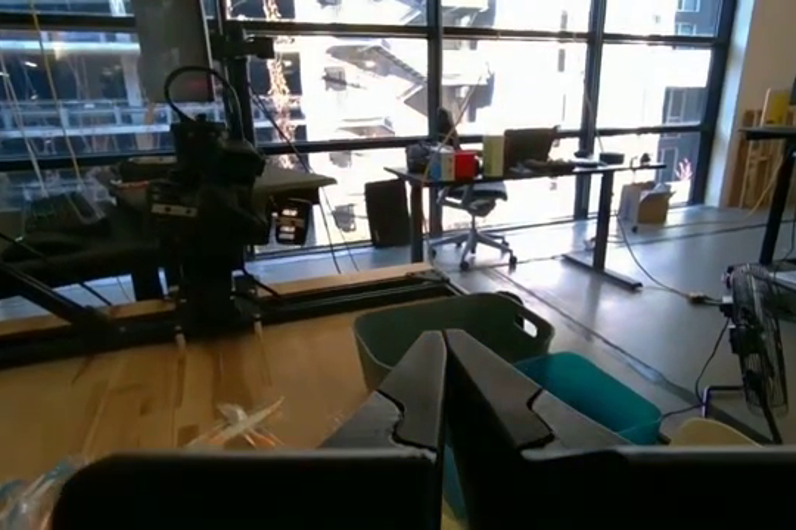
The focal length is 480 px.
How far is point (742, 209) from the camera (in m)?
4.773
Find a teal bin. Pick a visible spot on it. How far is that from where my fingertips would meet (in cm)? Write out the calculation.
Where the fingertips would meet: pixel (451, 346), depth ≈ 10.9 cm
Teal bin: pixel (566, 374), depth ≈ 48.2 cm
Forward = object depth - fingertip depth = 48.2 - 10.9 = 37.3 cm
Right of the fingertips ≈ 15.2 cm
Down from the fingertips ≈ 9.2 cm
Total distance = √(forward² + right² + down²) = √(37.3² + 15.2² + 9.2²) = 41.3 cm
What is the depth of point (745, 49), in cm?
417.7
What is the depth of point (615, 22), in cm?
398.2
